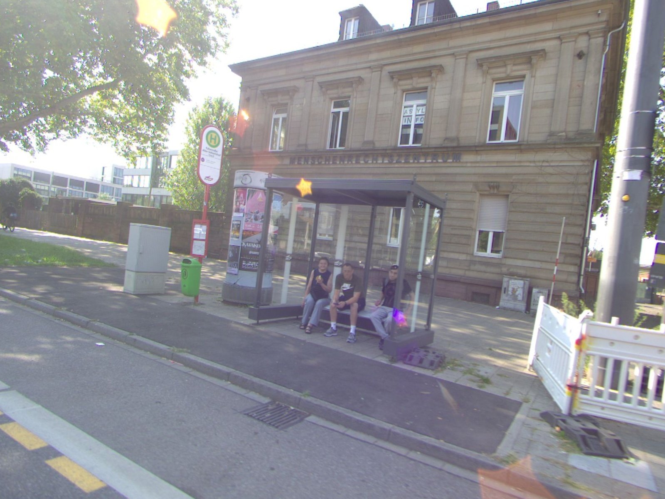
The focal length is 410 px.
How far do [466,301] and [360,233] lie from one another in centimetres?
496

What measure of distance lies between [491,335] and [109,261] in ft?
43.6

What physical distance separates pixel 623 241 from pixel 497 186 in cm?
874

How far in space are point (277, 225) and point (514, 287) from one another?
844 cm

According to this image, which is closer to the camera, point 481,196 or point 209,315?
point 209,315

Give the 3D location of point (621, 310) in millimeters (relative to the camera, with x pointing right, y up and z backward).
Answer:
(3992, -805, -5615)

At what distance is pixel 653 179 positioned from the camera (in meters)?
5.61

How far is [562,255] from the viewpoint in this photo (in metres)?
12.9

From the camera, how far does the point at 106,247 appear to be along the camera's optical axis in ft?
72.1

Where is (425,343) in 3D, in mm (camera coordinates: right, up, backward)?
(1463, -1425, -6397)

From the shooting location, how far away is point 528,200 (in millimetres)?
13593

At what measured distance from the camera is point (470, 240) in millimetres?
14507

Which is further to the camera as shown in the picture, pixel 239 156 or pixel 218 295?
pixel 239 156

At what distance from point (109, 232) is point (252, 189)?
22555 millimetres

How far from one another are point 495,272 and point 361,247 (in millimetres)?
5285

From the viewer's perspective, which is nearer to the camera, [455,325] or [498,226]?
[455,325]

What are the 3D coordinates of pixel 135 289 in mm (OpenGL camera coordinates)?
(-4176, -824, -8693)

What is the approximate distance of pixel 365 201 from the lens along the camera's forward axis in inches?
289

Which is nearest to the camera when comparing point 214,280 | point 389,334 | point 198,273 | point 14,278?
point 389,334

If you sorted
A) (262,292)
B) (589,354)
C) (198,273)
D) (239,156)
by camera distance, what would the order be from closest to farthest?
(589,354)
(262,292)
(198,273)
(239,156)

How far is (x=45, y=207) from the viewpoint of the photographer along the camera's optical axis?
127 ft

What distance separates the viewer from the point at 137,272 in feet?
28.5

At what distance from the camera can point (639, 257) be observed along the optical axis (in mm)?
5585
